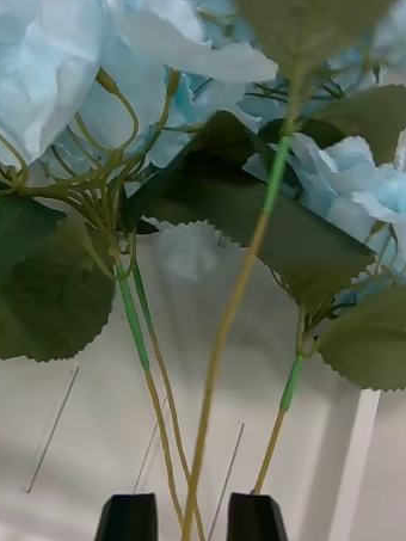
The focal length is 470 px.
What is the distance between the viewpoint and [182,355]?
293 millimetres

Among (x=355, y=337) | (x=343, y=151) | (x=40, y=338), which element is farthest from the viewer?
(x=355, y=337)

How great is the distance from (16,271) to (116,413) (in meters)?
0.10

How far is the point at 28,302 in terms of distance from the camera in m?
0.25

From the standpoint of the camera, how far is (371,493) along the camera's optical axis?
31.0cm

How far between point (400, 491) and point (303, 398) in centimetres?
9.6

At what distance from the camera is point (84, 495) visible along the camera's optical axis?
10.25 inches

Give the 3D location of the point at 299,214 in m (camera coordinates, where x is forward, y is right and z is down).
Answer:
(0.194, 0.039, -0.023)

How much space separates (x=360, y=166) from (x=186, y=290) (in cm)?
14.0

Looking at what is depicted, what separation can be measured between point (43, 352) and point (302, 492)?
178 mm

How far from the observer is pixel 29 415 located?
0.26 meters

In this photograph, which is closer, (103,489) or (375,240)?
(375,240)

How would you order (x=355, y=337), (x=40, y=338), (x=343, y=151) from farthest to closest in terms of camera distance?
(x=355, y=337) > (x=40, y=338) > (x=343, y=151)

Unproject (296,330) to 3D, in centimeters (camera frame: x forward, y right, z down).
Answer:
(31.3, 6.2, 4.0)

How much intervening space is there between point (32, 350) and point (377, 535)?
0.821 feet

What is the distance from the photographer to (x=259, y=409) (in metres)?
0.30

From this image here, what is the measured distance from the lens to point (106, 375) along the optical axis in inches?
11.01

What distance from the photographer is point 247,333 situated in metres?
0.31

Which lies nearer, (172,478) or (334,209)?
(334,209)

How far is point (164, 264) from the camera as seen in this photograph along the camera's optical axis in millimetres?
306

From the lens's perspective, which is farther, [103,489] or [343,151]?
[103,489]

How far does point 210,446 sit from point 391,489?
132 millimetres

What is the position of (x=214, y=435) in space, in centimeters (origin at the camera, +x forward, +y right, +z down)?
(28.6, 0.7, 10.1)
